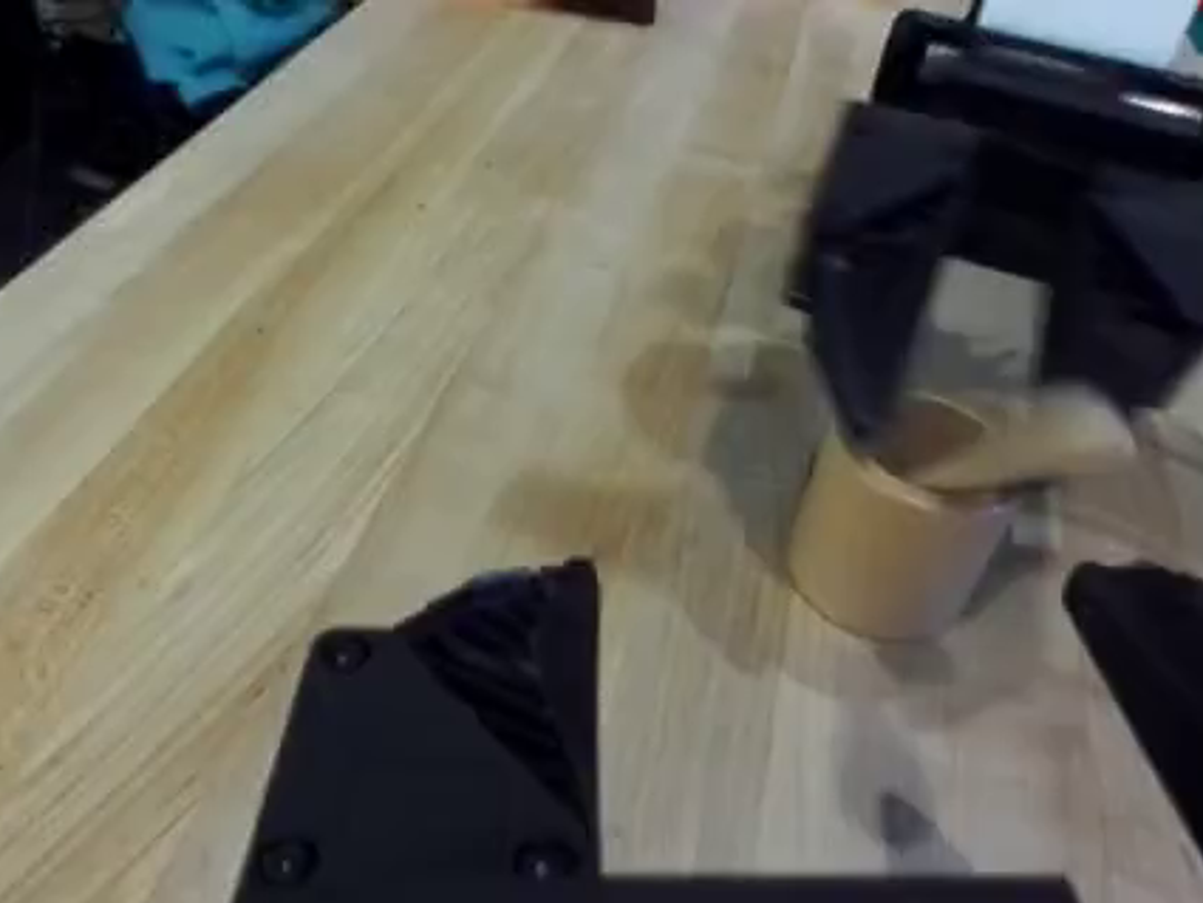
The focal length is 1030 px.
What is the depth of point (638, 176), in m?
0.524
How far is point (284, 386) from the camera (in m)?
0.375
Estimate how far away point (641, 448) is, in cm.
37.3
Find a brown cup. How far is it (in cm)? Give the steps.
Position in the image: (895, 542)
Edge pixels: (846, 625), (956, 405)
Apparent span = sqrt((956 - 846)^2 + (625 - 405)^2) = 246 px
True span: about 7.5 cm
Depth = focal length * true span / apparent span = 1030 * 7.5 / 246 = 31.4 cm
